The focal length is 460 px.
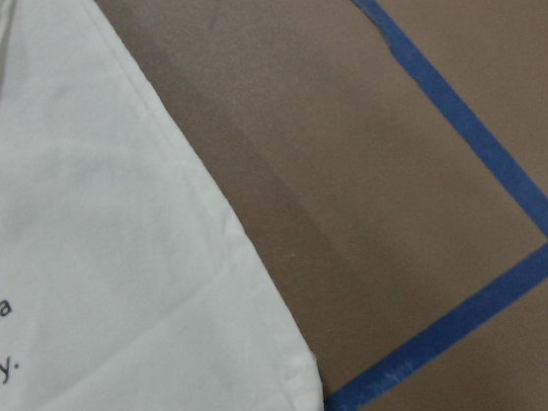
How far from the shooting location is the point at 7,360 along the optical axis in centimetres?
18.5

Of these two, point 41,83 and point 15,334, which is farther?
point 41,83

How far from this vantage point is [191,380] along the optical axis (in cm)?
17.4

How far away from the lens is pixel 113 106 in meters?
0.200

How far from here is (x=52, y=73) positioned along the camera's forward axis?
207 millimetres

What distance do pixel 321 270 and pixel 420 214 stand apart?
44 millimetres

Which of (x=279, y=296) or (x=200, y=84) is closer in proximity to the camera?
(x=279, y=296)

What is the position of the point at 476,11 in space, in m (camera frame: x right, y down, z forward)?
(0.084, -0.081, 0.190)

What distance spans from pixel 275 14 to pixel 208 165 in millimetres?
74

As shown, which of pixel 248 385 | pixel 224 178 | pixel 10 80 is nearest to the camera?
pixel 248 385

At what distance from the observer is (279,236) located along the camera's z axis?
0.183 meters

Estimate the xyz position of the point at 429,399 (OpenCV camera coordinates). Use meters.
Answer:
(0.056, 0.070, 0.166)

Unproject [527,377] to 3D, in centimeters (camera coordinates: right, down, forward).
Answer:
(9.0, 6.1, 16.3)

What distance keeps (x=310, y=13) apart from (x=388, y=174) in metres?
0.080

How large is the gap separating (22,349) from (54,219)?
0.054 metres

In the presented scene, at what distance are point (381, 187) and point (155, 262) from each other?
96 millimetres

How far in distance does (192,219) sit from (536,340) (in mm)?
136

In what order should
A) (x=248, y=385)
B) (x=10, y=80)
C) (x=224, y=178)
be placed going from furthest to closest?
(x=10, y=80) > (x=224, y=178) > (x=248, y=385)

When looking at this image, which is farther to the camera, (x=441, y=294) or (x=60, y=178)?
(x=60, y=178)

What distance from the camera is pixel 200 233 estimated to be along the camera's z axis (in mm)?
183

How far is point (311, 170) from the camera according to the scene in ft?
0.612

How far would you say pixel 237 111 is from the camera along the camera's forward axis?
0.195 meters

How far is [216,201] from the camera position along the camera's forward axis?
0.185 m
